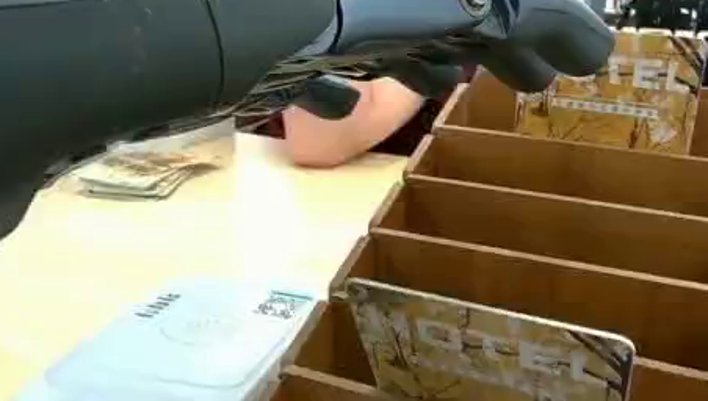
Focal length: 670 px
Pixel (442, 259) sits 19.6 cm from the camera.
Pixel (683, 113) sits 21.6 cm from the camera.
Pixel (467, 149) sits 24.4 cm from the camera.
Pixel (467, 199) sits 22.0 cm from the camera.
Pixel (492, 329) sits 12.9 cm from the camera.
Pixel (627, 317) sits 17.4 cm from the camera.
